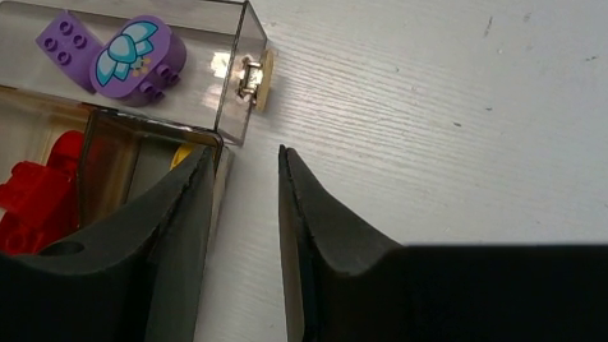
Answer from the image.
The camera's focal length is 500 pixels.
If a laser pointer's dot moved from the purple brick @ (70, 46) to the small metal latch @ (256, 83) on a screen displaying this picture, would it travel left or right?
Right.
Which side of the purple brick @ (70, 46) is the midpoint between the purple brick @ (70, 46) and the small metal latch @ (256, 83), right or left?
Right.
